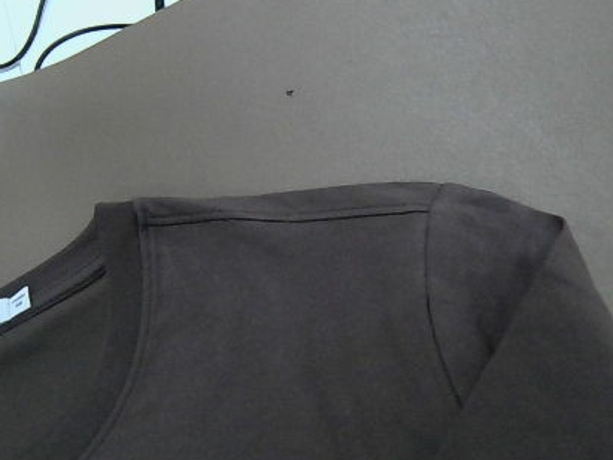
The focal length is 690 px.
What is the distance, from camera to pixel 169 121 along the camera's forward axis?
1.086 feet

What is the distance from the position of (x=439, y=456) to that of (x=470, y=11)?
0.191 metres

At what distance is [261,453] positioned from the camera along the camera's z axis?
10.39 inches

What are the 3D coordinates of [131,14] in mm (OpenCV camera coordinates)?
(-124, -153, 500)

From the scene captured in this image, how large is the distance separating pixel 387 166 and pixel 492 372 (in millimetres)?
97

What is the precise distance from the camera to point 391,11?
12.65 inches

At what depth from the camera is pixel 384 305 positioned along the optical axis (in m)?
0.273

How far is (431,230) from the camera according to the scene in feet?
0.914

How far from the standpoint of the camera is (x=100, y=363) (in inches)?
11.62

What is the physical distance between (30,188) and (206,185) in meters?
0.092

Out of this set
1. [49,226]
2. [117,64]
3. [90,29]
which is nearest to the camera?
[49,226]

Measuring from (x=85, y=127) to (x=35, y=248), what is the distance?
0.064 meters

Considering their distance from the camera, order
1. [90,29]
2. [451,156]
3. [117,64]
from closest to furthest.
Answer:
1. [451,156]
2. [117,64]
3. [90,29]

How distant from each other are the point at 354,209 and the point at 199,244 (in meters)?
0.070

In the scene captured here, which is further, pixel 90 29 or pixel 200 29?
pixel 90 29

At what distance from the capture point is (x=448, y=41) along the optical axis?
30.8 centimetres

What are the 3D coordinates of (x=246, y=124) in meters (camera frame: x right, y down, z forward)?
(-0.027, -0.048, 0.320)

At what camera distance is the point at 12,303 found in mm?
314

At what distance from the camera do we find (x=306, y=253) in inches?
11.38

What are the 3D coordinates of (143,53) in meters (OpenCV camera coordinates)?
(-0.081, -0.088, 0.349)

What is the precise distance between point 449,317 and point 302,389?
6.4cm

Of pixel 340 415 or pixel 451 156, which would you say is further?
pixel 451 156
